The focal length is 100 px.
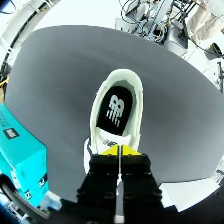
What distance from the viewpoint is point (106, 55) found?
0.732 ft

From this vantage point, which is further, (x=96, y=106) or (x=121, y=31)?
(x=121, y=31)

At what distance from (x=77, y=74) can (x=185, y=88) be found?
0.989ft

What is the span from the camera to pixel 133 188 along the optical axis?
52 mm

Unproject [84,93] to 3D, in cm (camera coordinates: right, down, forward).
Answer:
(-6.9, -4.5, 23.4)

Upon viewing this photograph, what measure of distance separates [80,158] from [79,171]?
0.054 m

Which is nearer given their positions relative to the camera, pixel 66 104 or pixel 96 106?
pixel 96 106

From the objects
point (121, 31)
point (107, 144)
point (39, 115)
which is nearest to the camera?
point (107, 144)

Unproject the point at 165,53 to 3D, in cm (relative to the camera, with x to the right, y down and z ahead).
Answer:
(15.0, -16.5, 21.2)

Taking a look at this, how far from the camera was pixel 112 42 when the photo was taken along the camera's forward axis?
0.219 metres

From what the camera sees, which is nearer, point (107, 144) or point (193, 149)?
point (107, 144)

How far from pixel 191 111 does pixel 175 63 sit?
15.1 cm

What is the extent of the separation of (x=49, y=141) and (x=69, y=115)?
0.120 meters

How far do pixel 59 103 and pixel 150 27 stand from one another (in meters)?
1.094

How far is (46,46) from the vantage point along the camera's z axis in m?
0.231

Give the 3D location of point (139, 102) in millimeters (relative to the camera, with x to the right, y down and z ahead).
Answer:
(41, -14, 143)

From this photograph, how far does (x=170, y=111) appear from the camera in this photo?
22.5 centimetres

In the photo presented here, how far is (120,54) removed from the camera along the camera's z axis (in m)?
0.221

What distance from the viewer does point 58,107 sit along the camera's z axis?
0.791ft

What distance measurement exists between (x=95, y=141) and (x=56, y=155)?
20.8 centimetres

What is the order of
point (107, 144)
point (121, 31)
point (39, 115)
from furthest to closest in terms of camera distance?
point (39, 115) → point (121, 31) → point (107, 144)

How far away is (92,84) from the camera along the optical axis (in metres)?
0.231

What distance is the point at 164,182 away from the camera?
242 mm
